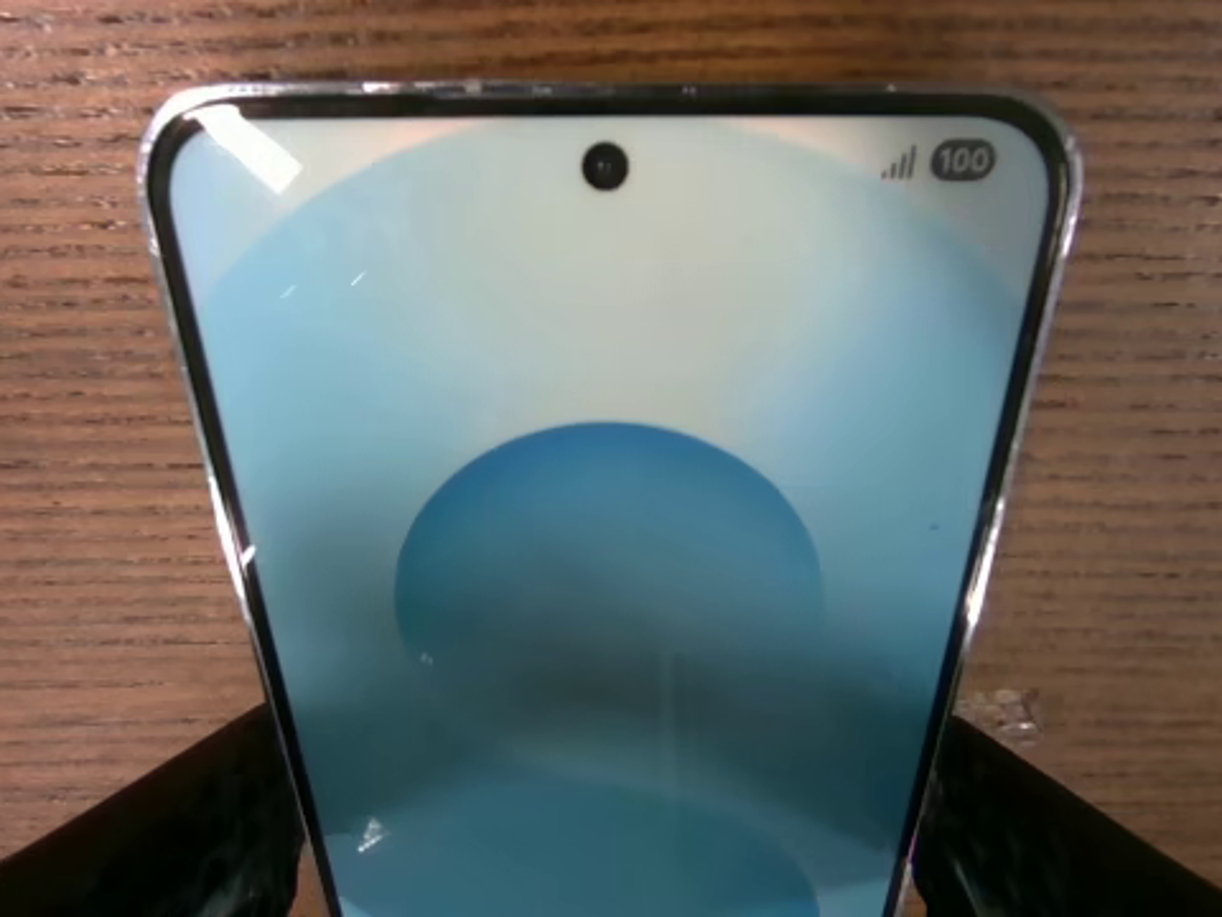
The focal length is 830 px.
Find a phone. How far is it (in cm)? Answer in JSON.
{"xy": [607, 329], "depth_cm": 6.7}
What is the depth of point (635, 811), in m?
0.091
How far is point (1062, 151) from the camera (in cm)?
6.5
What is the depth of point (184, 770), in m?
0.074
